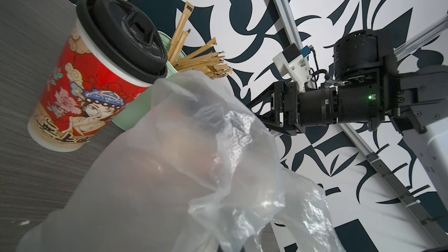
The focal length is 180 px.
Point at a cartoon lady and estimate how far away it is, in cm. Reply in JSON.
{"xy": [102, 102], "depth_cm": 18.5}
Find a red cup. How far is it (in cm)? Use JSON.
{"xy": [111, 63], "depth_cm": 15.5}
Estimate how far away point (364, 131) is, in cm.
70.1
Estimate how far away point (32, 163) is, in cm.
20.1
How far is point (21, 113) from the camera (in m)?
0.215
